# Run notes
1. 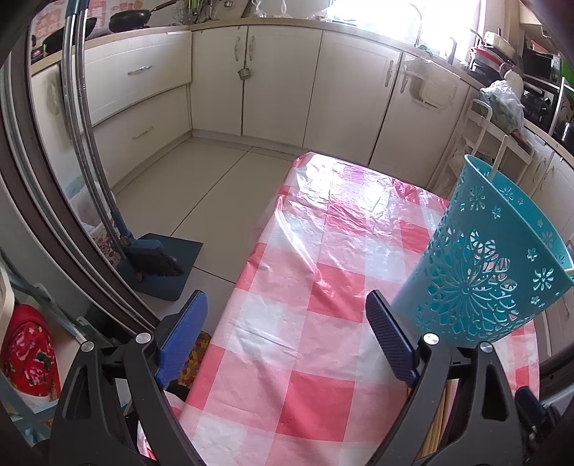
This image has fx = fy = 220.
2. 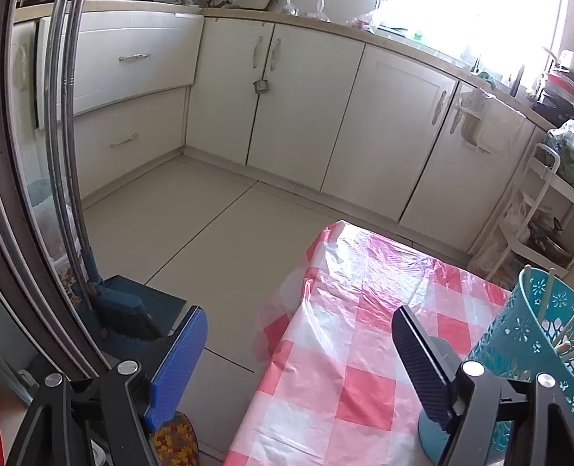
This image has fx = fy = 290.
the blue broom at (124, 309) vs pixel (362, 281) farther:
The blue broom at (124, 309).
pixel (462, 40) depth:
108.8 centimeters.
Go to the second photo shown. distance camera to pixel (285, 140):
119.8 centimeters.
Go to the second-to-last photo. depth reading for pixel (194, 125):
124.9 centimeters.
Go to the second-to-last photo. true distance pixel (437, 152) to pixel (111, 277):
135.9 centimeters.
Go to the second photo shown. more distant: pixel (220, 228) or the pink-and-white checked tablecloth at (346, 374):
Pixel (220, 228).
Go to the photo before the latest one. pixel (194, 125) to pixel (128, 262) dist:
112.0 centimeters.
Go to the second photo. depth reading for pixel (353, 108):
102.5 centimeters.
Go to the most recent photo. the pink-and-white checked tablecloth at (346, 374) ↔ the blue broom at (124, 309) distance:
41.7 centimeters.
